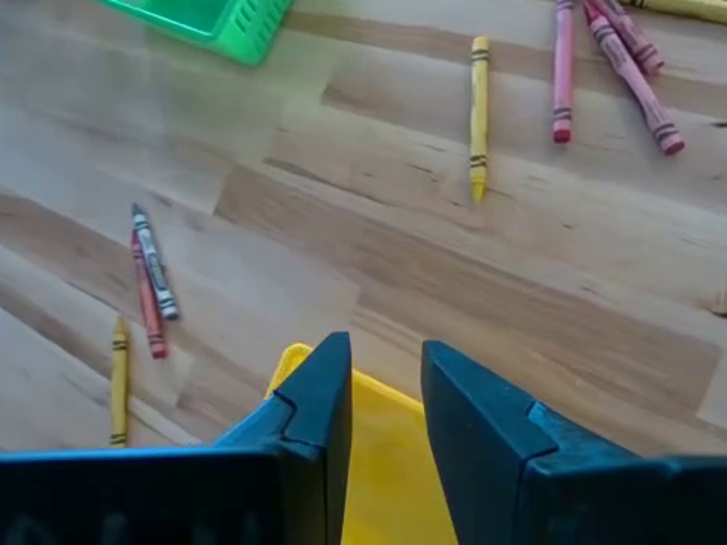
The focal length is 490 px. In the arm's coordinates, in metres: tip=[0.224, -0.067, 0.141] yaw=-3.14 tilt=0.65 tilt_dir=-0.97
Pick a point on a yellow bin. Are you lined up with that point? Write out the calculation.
Yellow bin: pixel (397, 513)
Spot straight below the gripper: (493, 357)
Gap right in the image ≈ -0.050 m
Gap up in the image ≈ -0.080 m
Image right, in the arm's axes = (cos(yaw), sin(yaw)) = (cos(-3.14), sin(-3.14)) = (-1.000, -0.002)
Image up, in the arm's axes = (-sin(yaw), cos(yaw)) = (0.002, -1.000)
Move = gap right × image right + gap up × image up = -0.050 × (-1.000, -0.002) + (-0.080) × (0.002, -1.000) = (0.050, 0.080) m
New position = tip + move = (0.224, -0.067) + (0.050, 0.080) = (0.274, 0.013) m
Distance to move = √(0.050² + 0.080²) = 0.094 m
Lined up (within 0.02 m)? 0.094 ≥ 0.02, so no
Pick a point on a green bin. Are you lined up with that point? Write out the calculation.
Green bin: pixel (226, 24)
Spot straight below the gripper: (493, 357)
Gap right in the image ≈ -0.130 m
Gap up in the image ≈ 0.184 m
Image right, in the arm's axes = (cos(yaw), sin(yaw)) = (cos(-3.14), sin(-3.14)) = (-1.000, -0.002)
Image up, in the arm's axes = (-sin(yaw), cos(yaw)) = (0.002, -1.000)
Move = gap right × image right + gap up × image up = -0.130 × (-1.000, -0.002) + 0.184 × (0.002, -1.000) = (0.130, -0.184) m
New position = tip + move = (0.224, -0.067) + (0.130, -0.184) = (0.354, -0.251) m
Distance to move = √(0.130² + (-0.184)²) = 0.225 m
Lined up (within 0.02 m)? 0.225 ≥ 0.02, so no
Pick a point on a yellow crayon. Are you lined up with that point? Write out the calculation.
Yellow crayon: pixel (482, 44)
Spot straight below the gripper: (493, 357)
Gap right in the image ≈ 0.002 m
Gap up in the image ≈ 0.172 m
Image right, in the arm's axes = (cos(yaw), sin(yaw)) = (cos(-3.14), sin(-3.14)) = (-1.000, -0.002)
Image up, in the arm's axes = (-sin(yaw), cos(yaw)) = (0.002, -1.000)
Move = gap right × image right + gap up × image up = 0.002 × (-1.000, -0.002) + 0.172 × (0.002, -1.000) = (-0.002, -0.172) m
New position = tip + move = (0.224, -0.067) + (-0.002, -0.172) = (0.222, -0.239) m
Distance to move = √((-0.002)² + (-0.172)²) = 0.172 m
Lined up (within 0.02 m)? 0.172 ≥ 0.02, so no
